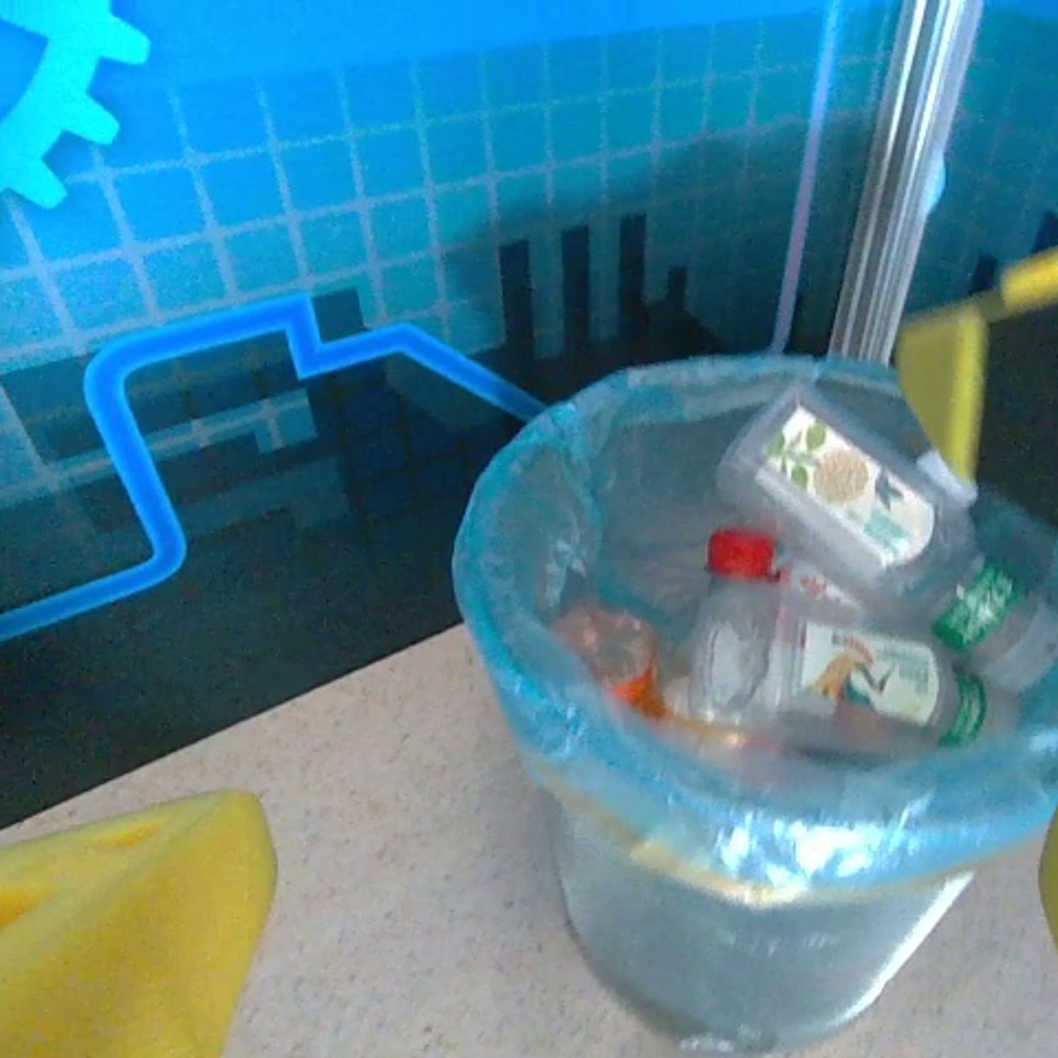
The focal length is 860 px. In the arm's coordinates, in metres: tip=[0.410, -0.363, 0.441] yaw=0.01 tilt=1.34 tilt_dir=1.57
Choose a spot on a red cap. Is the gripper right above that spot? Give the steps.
Red cap: pixel (741, 549)
Going straight down, the gripper lands: below the picture
Error right in the picture ≈ 0.049 m
Error up in the picture ≈ 0.242 m
Picture right, in the arm's axes = (cos(yaw), sin(yaw)) = (cos(0.01), sin(0.01)) = (1.000, 0.010)
Picture up, in the arm's axes = (-sin(yaw), cos(yaw)) = (-0.010, 1.000)
Move = error right · picture right + error up · picture up = 0.049 · (1.000, 0.010) + 0.242 · (-0.010, 1.000) = (0.047, 0.242) m
Target = tip + move = (0.410, -0.363) + (0.047, 0.242) = (0.457, -0.121) m
Distance to move = √(0.047² + 0.242²) = 0.247 m
Lined up (within 0.02 m)? 0.247 ≥ 0.02, so no
